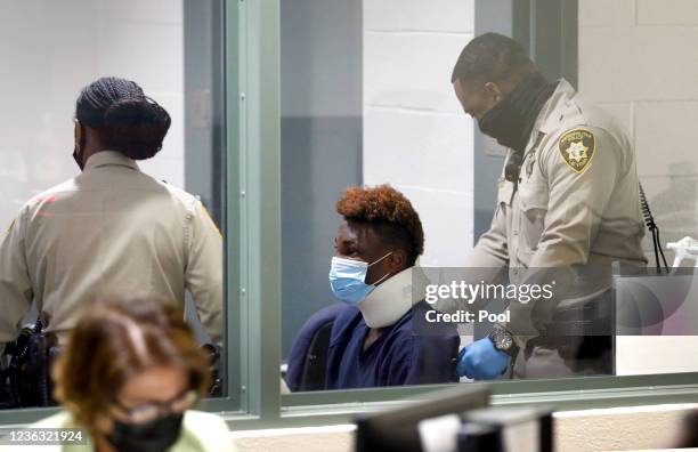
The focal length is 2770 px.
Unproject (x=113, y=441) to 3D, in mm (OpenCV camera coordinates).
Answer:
(-479, 438, 5645)

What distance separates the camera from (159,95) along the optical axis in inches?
392

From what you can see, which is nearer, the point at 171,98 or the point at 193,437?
the point at 193,437

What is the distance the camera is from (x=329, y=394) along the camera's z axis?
35.0 ft

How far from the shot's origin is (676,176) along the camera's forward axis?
11.5m

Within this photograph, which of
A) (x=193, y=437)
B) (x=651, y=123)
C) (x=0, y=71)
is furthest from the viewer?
(x=651, y=123)

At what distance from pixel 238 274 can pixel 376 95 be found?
858 millimetres

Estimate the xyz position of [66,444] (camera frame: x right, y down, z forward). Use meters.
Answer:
(-0.65, 0.50, 6.40)

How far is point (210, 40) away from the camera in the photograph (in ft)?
33.5

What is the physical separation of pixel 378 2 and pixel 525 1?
0.69m

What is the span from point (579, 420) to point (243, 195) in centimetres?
172

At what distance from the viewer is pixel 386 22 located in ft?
34.7

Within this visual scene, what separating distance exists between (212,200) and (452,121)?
1.05m

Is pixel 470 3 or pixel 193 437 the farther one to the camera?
pixel 470 3

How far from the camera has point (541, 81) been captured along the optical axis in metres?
11.1

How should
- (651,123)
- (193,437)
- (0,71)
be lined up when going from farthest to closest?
(651,123), (0,71), (193,437)

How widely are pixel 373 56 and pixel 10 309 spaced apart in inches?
68.0

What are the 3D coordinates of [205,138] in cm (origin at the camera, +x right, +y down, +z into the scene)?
(-53, -32, 1023)

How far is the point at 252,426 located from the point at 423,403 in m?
5.50

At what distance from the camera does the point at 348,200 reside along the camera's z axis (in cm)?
1060

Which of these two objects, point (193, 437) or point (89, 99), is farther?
point (89, 99)

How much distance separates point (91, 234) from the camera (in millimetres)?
9953

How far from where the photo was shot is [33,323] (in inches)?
388
